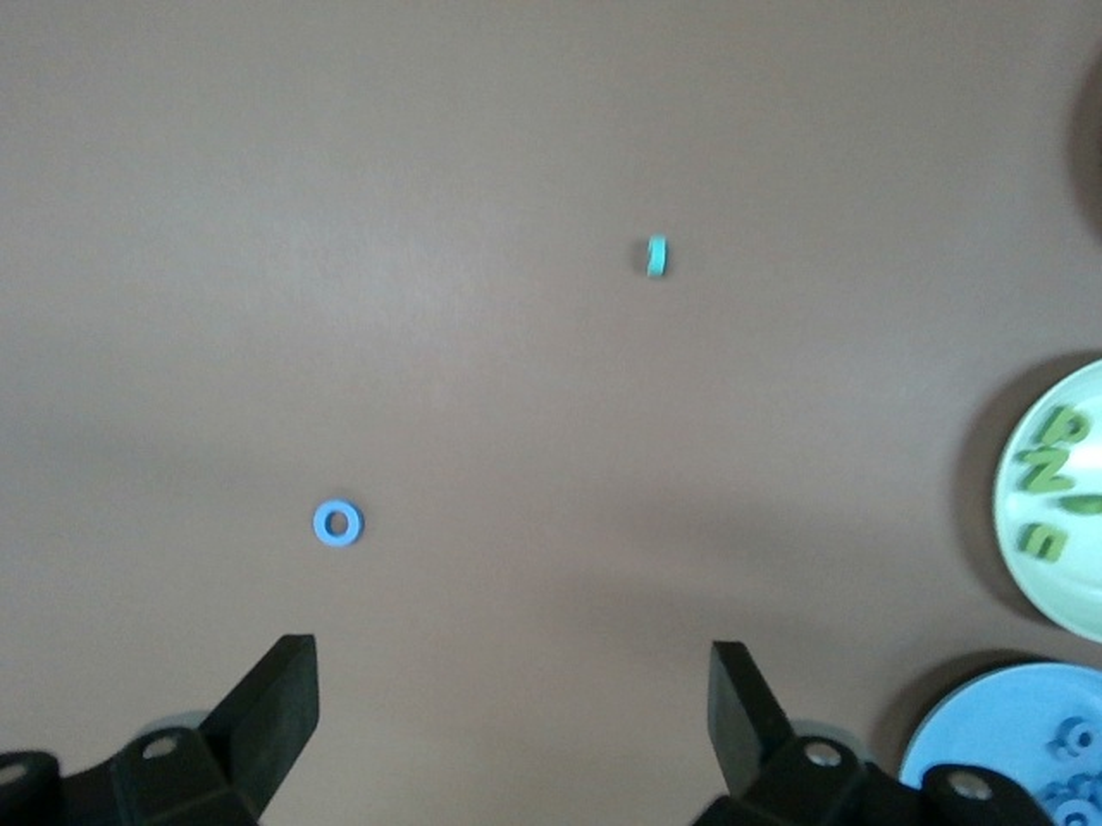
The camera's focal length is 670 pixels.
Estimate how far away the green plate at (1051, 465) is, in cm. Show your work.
Real size: about 15.0 cm
Edge pixels: (1047, 391), (1047, 615)
Apparent size = 615 - 391 = 224 px
Distance = focal length * real size / apparent size = 670 * 15.0 / 224 = 44.9 cm
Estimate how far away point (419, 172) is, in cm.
45.6
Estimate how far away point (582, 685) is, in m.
0.471
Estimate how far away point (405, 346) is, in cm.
46.2
